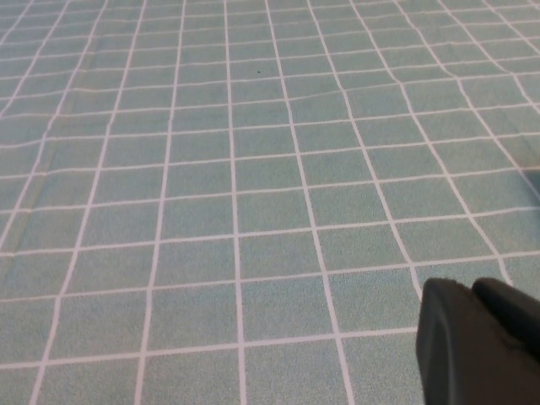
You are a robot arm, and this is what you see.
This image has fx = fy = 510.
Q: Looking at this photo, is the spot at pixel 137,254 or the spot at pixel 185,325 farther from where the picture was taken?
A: The more distant is the spot at pixel 137,254.
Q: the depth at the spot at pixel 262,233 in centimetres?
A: It's 30.9 centimeters away.
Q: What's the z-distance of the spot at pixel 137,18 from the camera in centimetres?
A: Its depth is about 57.8 centimeters.
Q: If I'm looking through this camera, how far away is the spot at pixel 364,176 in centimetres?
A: Depth: 34.4 centimeters.
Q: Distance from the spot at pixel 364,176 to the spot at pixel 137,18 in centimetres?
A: About 36.9 centimeters apart.
